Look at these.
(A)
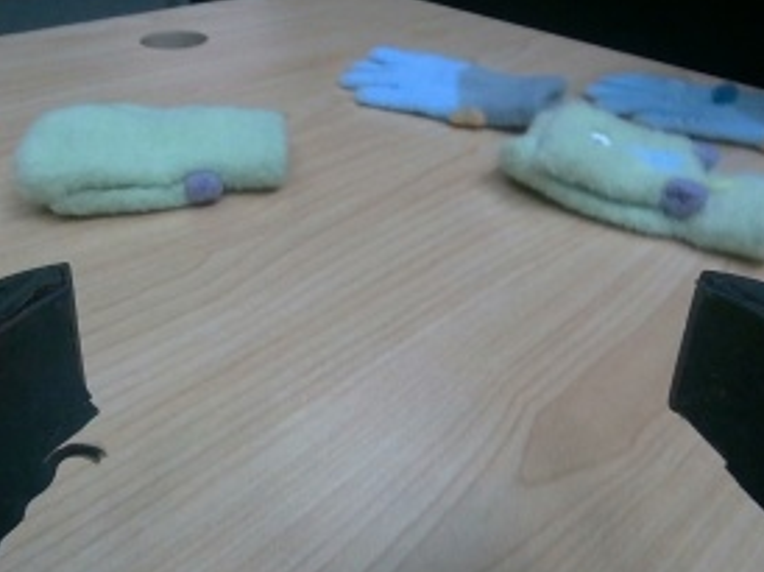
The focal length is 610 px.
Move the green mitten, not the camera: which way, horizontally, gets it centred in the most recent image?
right
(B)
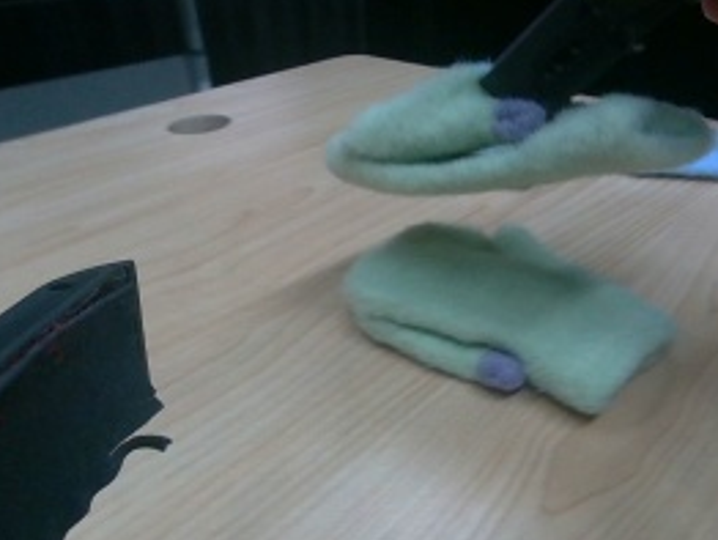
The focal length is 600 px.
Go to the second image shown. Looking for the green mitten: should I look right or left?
right
